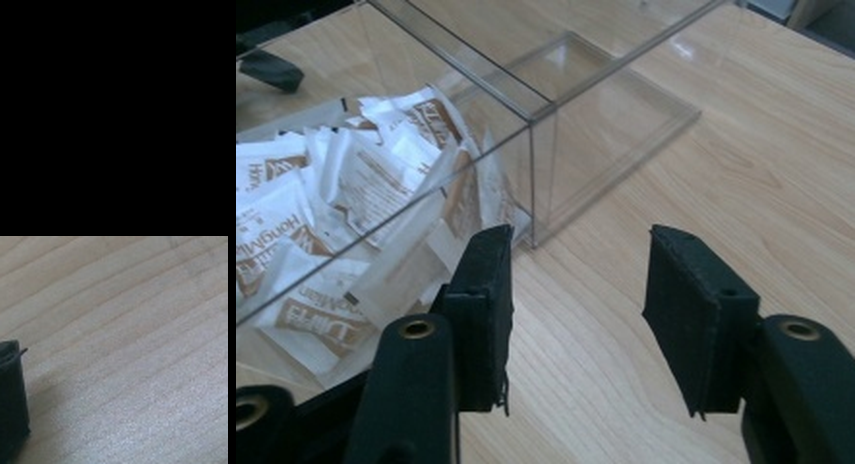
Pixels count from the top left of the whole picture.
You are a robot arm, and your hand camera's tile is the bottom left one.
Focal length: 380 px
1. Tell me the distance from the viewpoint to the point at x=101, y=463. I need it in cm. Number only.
10.6
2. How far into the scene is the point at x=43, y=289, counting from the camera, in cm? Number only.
12.9
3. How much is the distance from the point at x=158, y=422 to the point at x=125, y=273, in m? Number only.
0.051
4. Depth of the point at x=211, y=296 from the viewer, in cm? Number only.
12.0
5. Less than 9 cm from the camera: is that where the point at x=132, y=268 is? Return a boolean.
false
